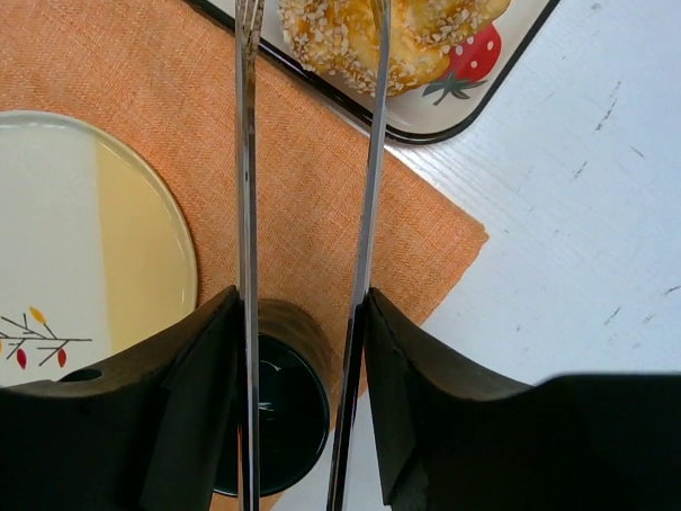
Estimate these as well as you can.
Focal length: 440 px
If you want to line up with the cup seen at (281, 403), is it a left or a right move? Left
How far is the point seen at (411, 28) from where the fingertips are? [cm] 14 centimeters
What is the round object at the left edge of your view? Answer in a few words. A cream and yellow plate
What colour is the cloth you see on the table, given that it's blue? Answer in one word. Orange
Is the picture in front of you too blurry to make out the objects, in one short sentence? No, the objects are clear enough to make out.
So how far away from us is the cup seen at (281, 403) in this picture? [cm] 22 centimeters
